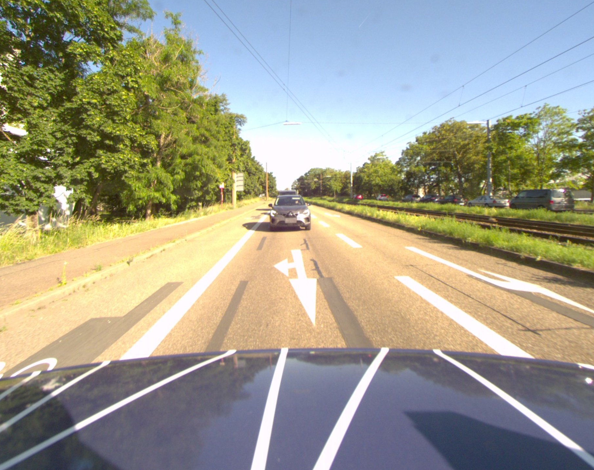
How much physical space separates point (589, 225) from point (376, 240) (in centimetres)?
1008

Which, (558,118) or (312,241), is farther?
(558,118)

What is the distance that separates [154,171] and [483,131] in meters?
46.6

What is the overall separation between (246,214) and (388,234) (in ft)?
54.8

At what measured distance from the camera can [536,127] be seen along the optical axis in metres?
35.2

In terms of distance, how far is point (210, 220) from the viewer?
20.0 metres

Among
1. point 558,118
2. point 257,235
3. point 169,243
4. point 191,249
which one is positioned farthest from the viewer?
point 558,118

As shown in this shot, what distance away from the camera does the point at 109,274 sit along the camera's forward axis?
631 cm

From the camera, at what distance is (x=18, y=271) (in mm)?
6673

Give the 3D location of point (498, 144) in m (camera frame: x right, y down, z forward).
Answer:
(23.39, -10.65, 34.59)

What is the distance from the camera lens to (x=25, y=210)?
10867 mm

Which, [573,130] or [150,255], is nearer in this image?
[150,255]

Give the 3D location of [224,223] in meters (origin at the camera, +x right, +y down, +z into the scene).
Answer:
(-4.38, -0.73, 17.61)

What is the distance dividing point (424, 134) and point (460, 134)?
52.7 ft

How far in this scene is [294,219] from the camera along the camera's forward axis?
12.7 meters

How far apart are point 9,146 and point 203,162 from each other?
27.0 ft

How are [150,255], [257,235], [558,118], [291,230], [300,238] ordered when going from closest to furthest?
[150,255]
[300,238]
[257,235]
[291,230]
[558,118]

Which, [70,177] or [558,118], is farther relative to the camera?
[558,118]

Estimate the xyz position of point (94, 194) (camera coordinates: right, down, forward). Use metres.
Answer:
(-10.91, -2.16, 15.36)

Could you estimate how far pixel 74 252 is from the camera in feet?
28.7

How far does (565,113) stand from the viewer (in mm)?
33960

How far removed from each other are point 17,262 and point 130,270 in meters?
2.94

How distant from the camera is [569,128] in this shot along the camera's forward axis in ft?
114
